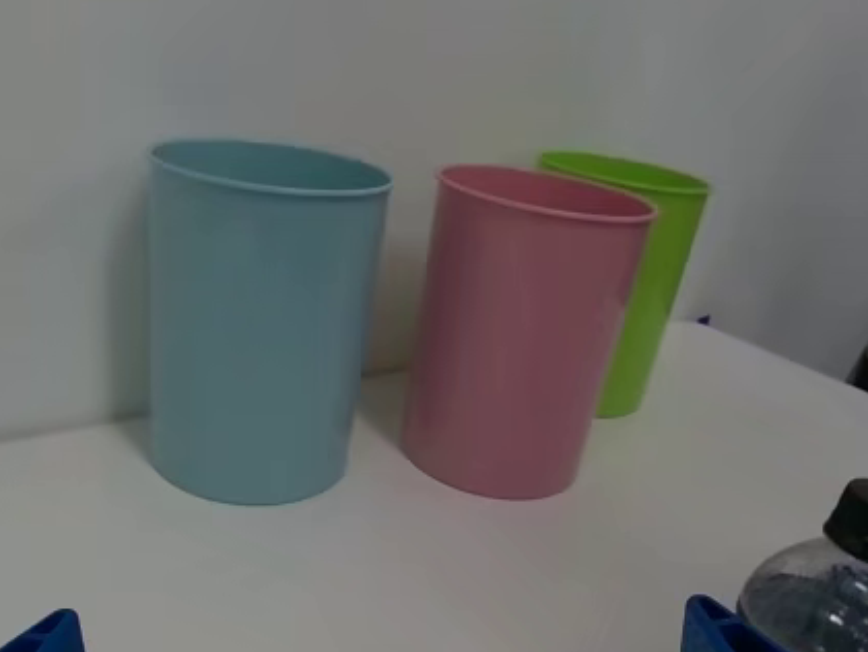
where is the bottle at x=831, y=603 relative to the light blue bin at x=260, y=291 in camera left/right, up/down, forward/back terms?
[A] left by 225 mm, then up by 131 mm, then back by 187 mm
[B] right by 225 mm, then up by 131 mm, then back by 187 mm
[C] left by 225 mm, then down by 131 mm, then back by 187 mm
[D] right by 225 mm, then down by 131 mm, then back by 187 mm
[D]

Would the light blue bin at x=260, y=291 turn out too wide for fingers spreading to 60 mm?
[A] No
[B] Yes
[B]

